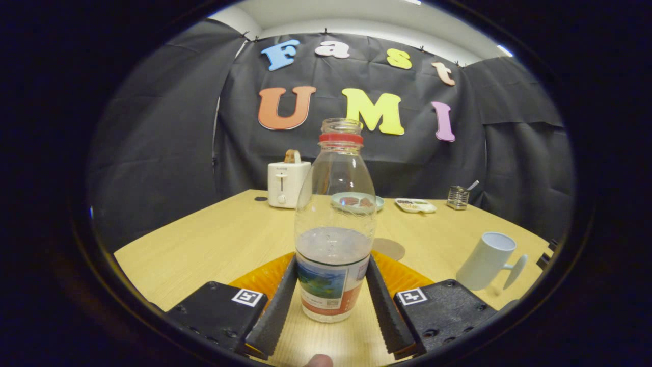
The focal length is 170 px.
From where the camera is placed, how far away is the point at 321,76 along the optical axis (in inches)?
29.01

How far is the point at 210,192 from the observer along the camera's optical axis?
0.726m

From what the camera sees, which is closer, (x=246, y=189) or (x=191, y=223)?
(x=191, y=223)

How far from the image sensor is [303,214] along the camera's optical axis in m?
0.113

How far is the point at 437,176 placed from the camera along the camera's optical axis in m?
0.825

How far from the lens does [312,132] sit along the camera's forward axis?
2.518 feet

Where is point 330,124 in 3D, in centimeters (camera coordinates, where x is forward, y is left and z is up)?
(11.0, 0.1, 5.3)

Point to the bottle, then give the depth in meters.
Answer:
(333, 229), 0.105 meters

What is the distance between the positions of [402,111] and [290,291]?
3.251ft

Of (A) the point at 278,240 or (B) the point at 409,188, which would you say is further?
(B) the point at 409,188

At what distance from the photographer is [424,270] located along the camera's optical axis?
23.7 centimetres

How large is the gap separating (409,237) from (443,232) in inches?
5.08

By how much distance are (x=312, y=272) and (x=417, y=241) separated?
0.328 meters

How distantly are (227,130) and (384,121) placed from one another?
848 mm

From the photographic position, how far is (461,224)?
43.4 cm

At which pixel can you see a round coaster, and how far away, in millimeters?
(390, 248), 317 millimeters

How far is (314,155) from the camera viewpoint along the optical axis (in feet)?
2.546

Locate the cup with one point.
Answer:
[487, 267]

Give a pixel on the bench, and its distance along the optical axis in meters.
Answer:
(204,239), 0.279 meters

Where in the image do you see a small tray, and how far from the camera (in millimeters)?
[414,205], 595 millimeters

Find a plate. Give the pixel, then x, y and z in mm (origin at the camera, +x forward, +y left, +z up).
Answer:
(356,202), at (105, -16, -9)

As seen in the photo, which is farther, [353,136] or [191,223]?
[191,223]

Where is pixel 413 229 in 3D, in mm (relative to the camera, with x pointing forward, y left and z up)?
(413, -229, -125)
